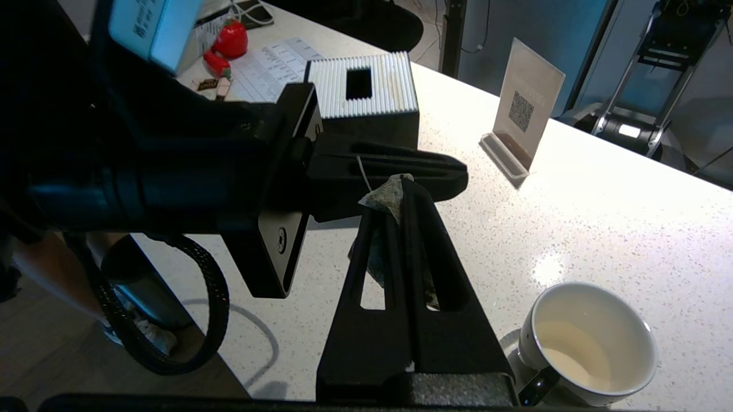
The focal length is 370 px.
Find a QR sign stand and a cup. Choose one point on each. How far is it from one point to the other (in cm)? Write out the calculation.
QR sign stand: at (533, 78), depth ~ 46.7 cm
Cup: at (586, 339), depth ~ 32.2 cm
Difference in the image plane ~ 28.4 cm
Depth difference = 46.7 - 32.2 = 14.5 cm
Straight-line distance = sqrt(difference in the image plane**2 + depth difference**2) = sqrt(28.4**2 + 14.5**2) = 31.9 cm
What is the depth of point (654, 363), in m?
0.271
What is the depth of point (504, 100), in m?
0.537
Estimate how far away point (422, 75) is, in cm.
72.6
